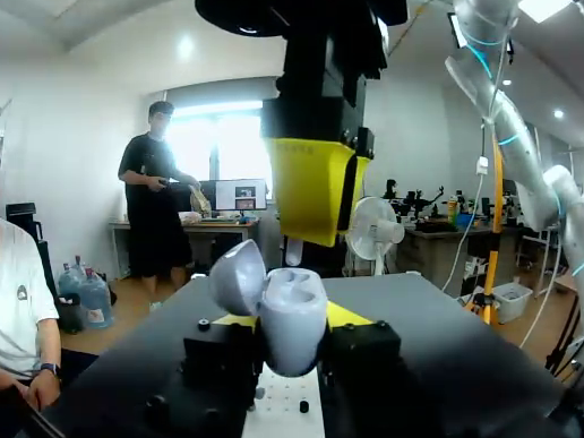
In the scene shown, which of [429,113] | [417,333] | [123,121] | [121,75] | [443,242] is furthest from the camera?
[429,113]

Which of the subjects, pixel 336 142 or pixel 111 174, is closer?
pixel 336 142

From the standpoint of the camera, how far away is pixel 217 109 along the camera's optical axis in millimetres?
2807

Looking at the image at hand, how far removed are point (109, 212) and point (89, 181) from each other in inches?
18.27

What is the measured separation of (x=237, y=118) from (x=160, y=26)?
158.8cm

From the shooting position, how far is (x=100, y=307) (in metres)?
1.30

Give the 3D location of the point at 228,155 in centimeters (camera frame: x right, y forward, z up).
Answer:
(-81.4, 288.5, 80.4)

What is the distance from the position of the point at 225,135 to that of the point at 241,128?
8.87 inches

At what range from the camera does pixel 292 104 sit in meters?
0.06

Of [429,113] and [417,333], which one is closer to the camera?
[417,333]

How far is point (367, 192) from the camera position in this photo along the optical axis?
9.245 feet

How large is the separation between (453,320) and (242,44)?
2686 millimetres

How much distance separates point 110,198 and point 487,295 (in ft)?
11.01

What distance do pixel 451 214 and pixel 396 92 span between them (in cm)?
199.8

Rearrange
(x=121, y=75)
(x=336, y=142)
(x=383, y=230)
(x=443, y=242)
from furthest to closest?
(x=121, y=75)
(x=443, y=242)
(x=383, y=230)
(x=336, y=142)

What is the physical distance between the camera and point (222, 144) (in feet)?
9.41

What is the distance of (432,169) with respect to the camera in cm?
269.1

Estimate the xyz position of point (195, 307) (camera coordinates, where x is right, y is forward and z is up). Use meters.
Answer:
(-0.215, 0.474, -0.198)

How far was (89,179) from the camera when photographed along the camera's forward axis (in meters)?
1.85

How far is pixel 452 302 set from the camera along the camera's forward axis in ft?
1.42

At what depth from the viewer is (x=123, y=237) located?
243.2 centimetres

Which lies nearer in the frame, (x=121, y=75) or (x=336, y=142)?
(x=336, y=142)

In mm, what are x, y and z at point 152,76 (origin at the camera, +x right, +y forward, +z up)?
(-1750, 2202, 1767)
